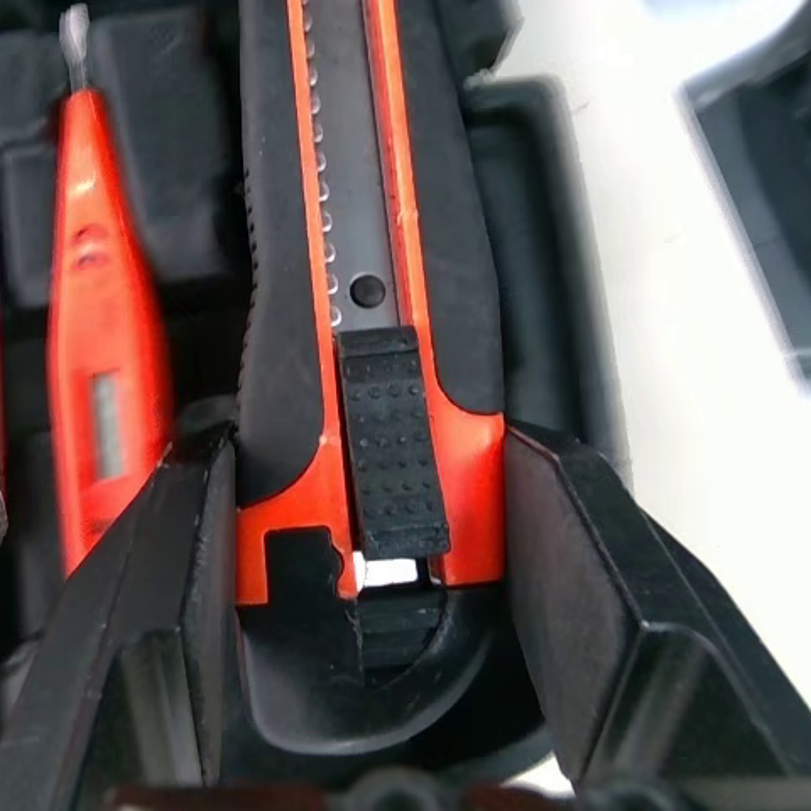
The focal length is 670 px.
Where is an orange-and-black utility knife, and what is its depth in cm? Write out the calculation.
Location: (370, 397)
Opposite edges: (242, 376), (502, 376)
Apparent span = 502 - 242 = 260 px
Actual span ~ 3.8 cm
Depth = focal length * actual span / apparent span = 670 * 3.8 / 260 = 9.8 cm
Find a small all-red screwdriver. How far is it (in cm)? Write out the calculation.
Location: (112, 409)
Opposite edges: (53, 291), (151, 284)
Apparent span = sqrt((151 - 53)**2 + (291 - 284)**2) = 98 px
Actual span ~ 1.6 cm
Depth = focal length * actual span / apparent span = 670 * 1.6 / 98 = 10.9 cm
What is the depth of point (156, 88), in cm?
11.3
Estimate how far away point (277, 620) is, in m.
0.090
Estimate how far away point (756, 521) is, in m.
0.123
